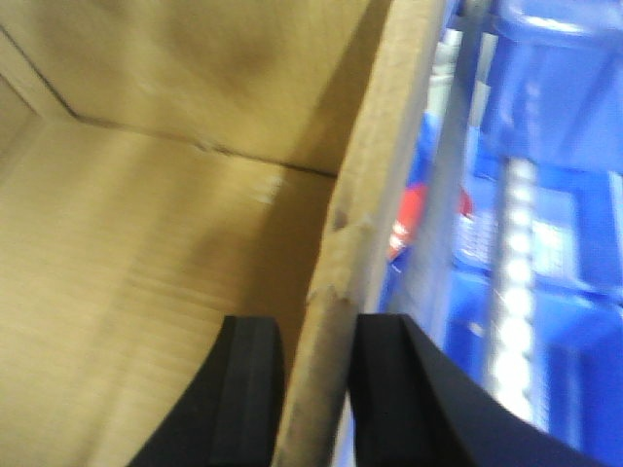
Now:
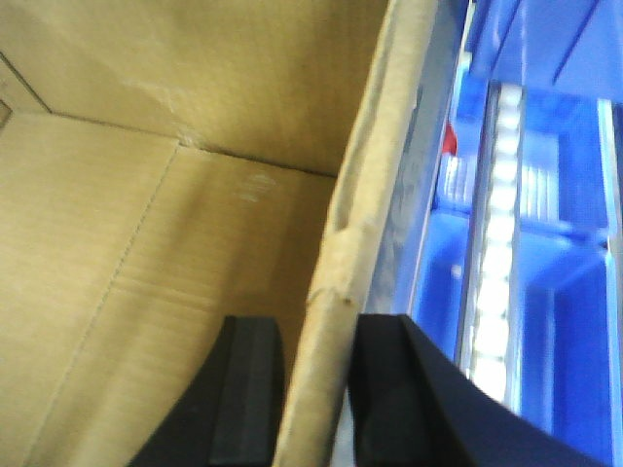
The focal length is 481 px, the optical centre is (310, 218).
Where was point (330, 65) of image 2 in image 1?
hidden
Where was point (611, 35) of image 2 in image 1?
[619, 112]
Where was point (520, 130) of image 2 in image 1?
[533, 200]
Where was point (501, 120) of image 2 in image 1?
[514, 191]
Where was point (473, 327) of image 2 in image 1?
hidden
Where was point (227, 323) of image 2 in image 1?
on the gripper
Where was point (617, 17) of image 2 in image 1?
out of view
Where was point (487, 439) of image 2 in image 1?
on the gripper
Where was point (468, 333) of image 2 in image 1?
hidden
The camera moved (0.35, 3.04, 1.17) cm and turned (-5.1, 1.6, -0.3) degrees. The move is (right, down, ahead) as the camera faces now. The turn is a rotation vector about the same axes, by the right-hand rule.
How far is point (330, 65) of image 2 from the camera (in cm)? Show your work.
Same point in image 1: hidden, so can't triangulate
Depth by eye ≈ 24.6 cm
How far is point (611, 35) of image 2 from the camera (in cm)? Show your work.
Same point in image 1: (619, 112)
Lens distortion: small
Without the rotation = (619, 112) rotated by (5.1, -1.6, 0.3) degrees = (608, 70)
Disparity in y = 70 - 35 = 35 px
Pixels from centre = 70 - 218 = -148 px
Depth = (focal length * move down - pixels from centre * move ahead) / disparity = (481 * 3.04 - (-148) * 1.17) / 35 = (1462.24 - (-173.16)) / 35 = 1635.4 / 35 = 46.7 cm
